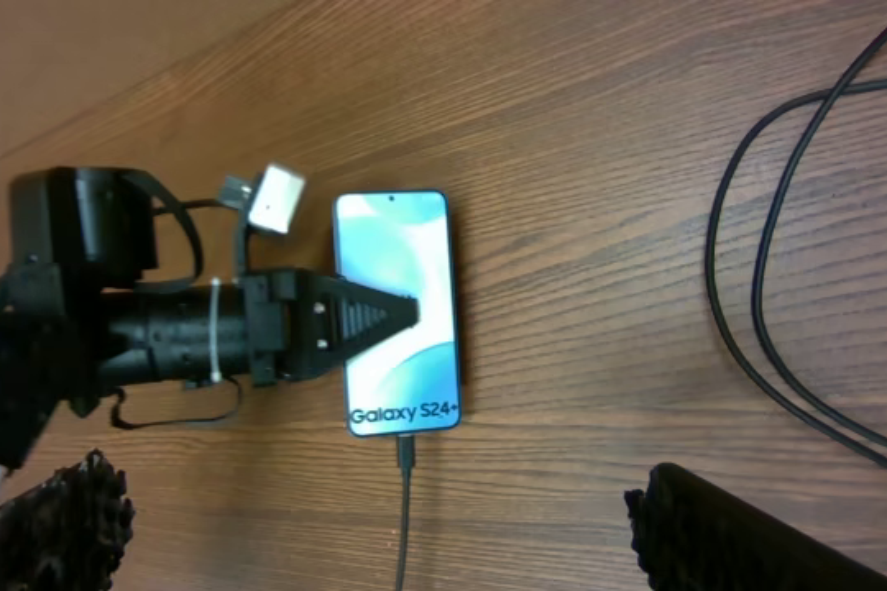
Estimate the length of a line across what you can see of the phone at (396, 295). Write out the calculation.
Physical span: about 16.0 cm
Endpoints: (390, 192), (405, 432)
Span in the image = sqrt((405 - 390)^2 + (432 - 192)^2) = 240 px
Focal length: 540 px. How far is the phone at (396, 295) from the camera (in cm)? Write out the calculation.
Distance from the camera = focal length * physical span / span in the image = 540 * 16.0 / 240 = 36.0 cm
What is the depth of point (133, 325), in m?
0.300
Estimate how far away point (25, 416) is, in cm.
24.6
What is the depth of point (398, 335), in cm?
35.4
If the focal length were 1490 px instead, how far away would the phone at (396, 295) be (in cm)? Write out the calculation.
Distance from the camera = focal length * physical span / span in the image = 1490 * 16.0 / 240 = 99.3 cm
